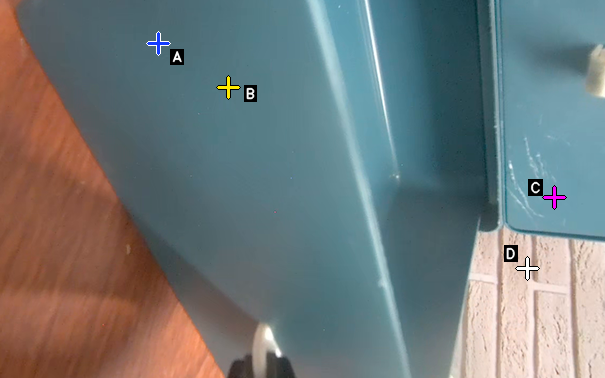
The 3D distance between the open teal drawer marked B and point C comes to 20.9 centimetres.
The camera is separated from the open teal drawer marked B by 5.8 centimetres.
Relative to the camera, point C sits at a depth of 20.7 centimetres.
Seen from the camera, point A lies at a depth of 5.8 centimetres.
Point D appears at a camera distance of 63.0 centimetres.
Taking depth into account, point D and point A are 70.1 centimetres apart.
